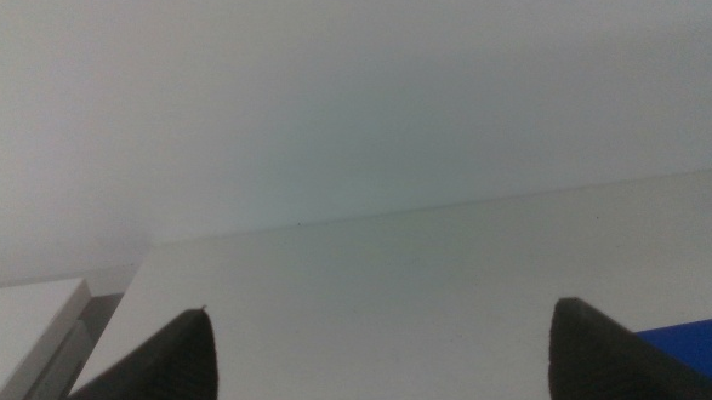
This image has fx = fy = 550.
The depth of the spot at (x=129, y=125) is 60.3 cm.
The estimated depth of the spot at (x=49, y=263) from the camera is 66.3 cm.
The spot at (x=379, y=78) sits 59.8 cm from the camera.
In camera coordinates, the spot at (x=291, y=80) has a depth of 59.4 cm.
